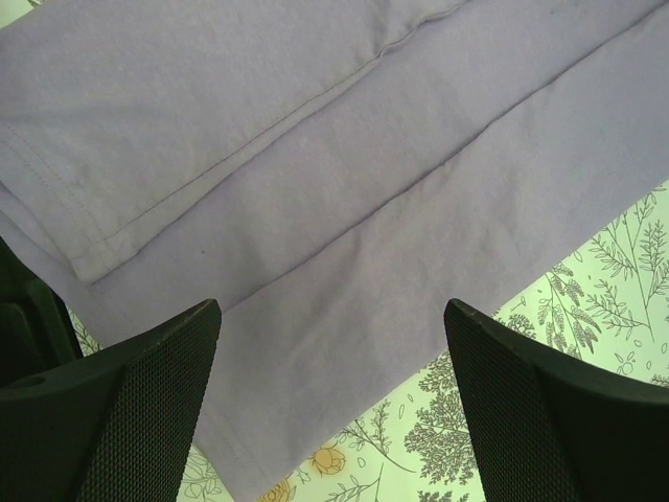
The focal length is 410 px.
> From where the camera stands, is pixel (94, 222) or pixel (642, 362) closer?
pixel (94, 222)
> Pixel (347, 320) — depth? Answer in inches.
9.2
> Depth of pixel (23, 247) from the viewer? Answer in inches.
8.0
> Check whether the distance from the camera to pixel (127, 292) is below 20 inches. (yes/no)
Yes.
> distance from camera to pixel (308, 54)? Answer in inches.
8.5
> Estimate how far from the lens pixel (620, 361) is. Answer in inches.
10.4
